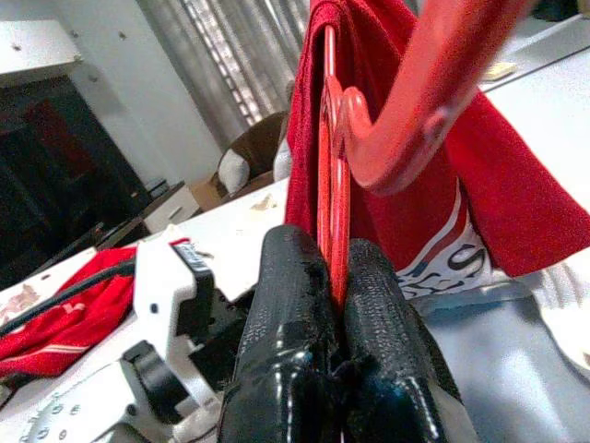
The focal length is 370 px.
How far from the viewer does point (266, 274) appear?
6.9cm

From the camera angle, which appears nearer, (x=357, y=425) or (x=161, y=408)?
(x=357, y=425)

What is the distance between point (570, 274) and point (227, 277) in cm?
35.1

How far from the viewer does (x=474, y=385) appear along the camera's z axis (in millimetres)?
233

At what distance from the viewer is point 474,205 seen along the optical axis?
0.213 meters

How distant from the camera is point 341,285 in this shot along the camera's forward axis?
70 mm

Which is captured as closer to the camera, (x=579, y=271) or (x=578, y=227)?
(x=578, y=227)

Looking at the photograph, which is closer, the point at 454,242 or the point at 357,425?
the point at 357,425

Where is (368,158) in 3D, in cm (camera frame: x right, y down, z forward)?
(1.2, -1.0, 6.3)

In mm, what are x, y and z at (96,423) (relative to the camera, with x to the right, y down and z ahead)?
(-106, 109, 194)

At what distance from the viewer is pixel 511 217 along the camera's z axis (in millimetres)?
209

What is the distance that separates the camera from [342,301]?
0.224ft

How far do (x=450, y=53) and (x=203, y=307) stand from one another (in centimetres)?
18.0

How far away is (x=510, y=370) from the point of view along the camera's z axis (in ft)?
0.753

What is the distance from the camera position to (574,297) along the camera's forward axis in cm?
23.7

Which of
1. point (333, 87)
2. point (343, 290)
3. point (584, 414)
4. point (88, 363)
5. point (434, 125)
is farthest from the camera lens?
point (88, 363)

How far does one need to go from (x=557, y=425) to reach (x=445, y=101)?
0.749 feet

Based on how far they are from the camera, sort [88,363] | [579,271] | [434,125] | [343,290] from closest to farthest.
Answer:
1. [434,125]
2. [343,290]
3. [579,271]
4. [88,363]

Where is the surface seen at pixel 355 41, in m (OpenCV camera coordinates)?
(0.021, -0.061, 0.127)

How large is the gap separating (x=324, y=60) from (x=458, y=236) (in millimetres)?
158

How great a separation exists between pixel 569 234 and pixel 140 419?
25.9 cm

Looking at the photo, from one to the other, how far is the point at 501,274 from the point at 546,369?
0.065 metres

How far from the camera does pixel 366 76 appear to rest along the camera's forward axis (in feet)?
0.439
